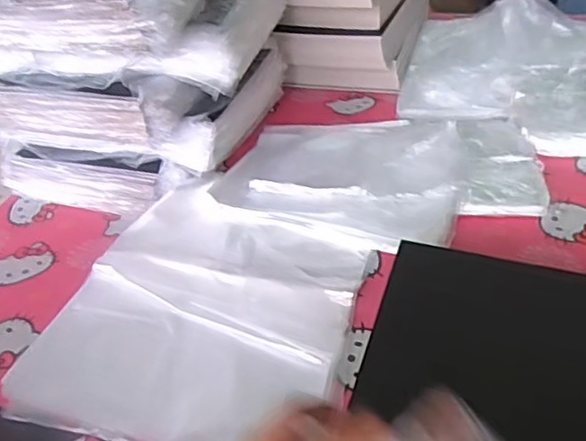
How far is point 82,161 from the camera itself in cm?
88.3

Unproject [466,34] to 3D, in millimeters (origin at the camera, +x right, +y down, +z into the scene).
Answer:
(343, -371, 1199)

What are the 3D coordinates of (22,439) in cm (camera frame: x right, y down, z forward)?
(-26.1, 20.8, 58.8)

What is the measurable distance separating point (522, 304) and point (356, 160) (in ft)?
1.153

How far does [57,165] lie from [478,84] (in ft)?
2.355

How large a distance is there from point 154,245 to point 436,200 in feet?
1.217

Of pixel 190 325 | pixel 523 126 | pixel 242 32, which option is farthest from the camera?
pixel 523 126

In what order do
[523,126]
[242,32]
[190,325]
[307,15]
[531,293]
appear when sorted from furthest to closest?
[307,15] → [523,126] → [242,32] → [190,325] → [531,293]

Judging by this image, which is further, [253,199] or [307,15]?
[307,15]

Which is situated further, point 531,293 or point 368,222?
point 368,222

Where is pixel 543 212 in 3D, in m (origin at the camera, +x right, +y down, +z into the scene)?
(0.318, -0.013, 0.806)

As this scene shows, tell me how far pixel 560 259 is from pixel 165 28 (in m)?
0.542

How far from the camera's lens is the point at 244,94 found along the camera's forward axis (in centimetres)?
88.0

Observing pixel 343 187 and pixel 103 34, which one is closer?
pixel 103 34

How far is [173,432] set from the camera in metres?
0.584

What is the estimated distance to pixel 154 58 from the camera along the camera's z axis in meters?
0.740

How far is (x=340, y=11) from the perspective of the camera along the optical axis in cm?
103.1

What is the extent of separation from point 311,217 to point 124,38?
0.333 meters

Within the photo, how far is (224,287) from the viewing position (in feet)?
2.347

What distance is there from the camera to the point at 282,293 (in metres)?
0.702

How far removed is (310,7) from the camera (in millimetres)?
1033

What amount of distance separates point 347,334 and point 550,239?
0.294 metres

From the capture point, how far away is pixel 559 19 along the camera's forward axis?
1192mm
